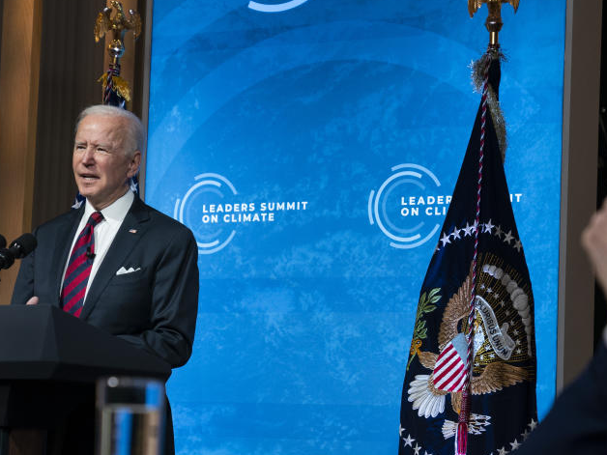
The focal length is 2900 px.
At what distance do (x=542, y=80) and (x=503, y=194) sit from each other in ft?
2.74

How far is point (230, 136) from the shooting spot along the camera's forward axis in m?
11.9

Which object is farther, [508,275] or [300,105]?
[300,105]

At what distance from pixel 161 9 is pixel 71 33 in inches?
110

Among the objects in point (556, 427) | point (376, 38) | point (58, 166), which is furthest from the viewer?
point (58, 166)

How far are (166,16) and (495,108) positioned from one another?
114 inches

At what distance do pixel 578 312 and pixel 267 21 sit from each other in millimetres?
2271

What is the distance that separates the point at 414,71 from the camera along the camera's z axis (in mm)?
11080

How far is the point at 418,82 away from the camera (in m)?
11.0

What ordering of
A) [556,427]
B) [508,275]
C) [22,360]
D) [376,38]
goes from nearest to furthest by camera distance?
[556,427]
[22,360]
[508,275]
[376,38]

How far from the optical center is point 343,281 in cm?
1123

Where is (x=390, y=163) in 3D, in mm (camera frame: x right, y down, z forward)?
(331, -244, 11097)

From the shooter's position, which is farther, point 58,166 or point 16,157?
point 58,166

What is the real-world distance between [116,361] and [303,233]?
4.70 meters

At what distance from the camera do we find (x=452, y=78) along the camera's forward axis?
10874 mm

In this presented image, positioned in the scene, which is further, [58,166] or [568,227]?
[58,166]

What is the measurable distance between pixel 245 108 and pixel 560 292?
2.16 metres

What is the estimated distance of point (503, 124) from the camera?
9.76m

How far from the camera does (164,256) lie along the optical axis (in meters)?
8.21

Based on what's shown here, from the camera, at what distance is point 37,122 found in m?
14.5

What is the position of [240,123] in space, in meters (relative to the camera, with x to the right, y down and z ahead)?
(-0.26, -0.43, 11.88)

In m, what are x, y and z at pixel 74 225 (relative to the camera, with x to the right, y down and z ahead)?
(-0.67, -0.01, 8.49)

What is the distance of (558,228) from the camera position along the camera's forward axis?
10.2m
